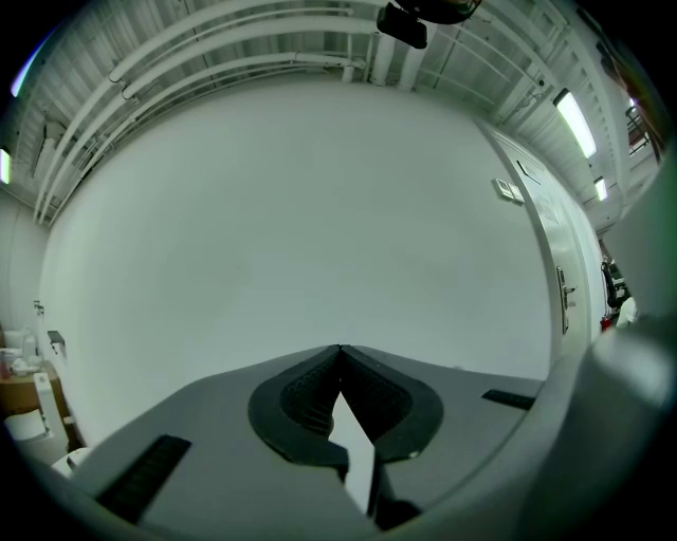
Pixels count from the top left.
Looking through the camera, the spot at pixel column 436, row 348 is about 282 mm away.
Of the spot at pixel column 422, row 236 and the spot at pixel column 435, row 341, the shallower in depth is the spot at pixel column 435, row 341.
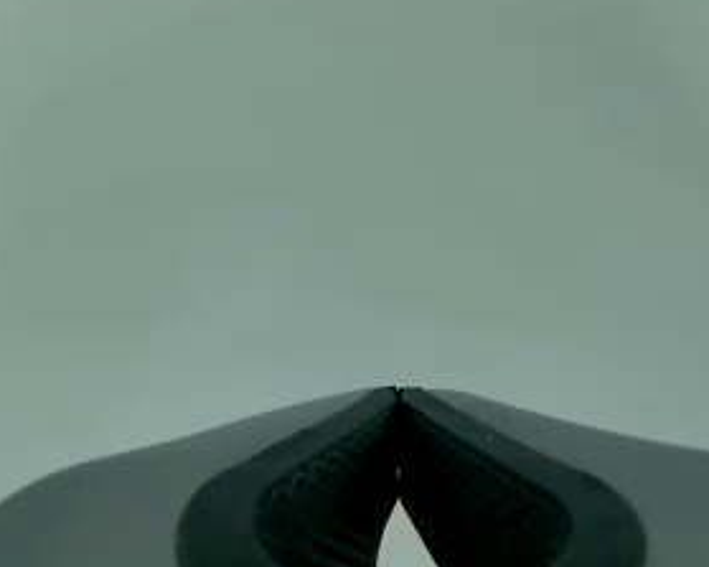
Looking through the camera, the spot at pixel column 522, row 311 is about 302 mm away.
